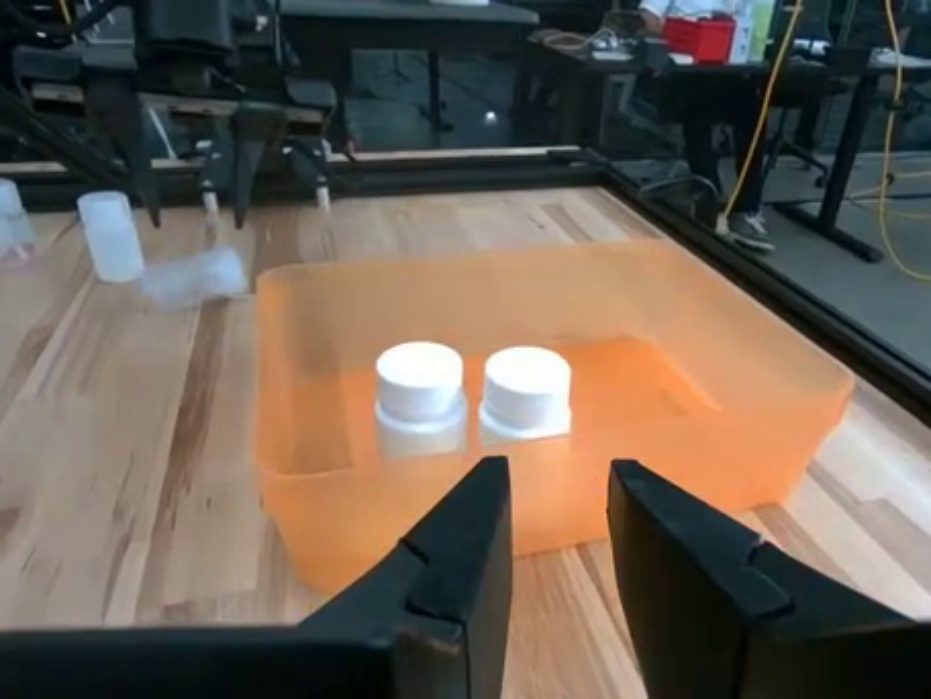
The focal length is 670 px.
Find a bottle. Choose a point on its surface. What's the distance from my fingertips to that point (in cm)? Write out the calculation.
Where the fingertips would meet: pixel (568, 485), depth ≈ 10.9 cm
Bottle: pixel (523, 411), depth ≈ 26.3 cm
Ahead = object depth - fingertip depth = 26.3 - 10.9 = 15.4 cm
Right of the fingertips ≈ -0.3 cm
Down from the fingertips ≈ -0.3 cm
Straight-line distance = √(ahead² + right² + down²) = √(15.4² + (-0.3)² + (-0.3)²) = 15.4 cm
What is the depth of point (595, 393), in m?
0.387
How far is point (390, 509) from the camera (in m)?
0.239
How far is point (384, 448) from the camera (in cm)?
27.5
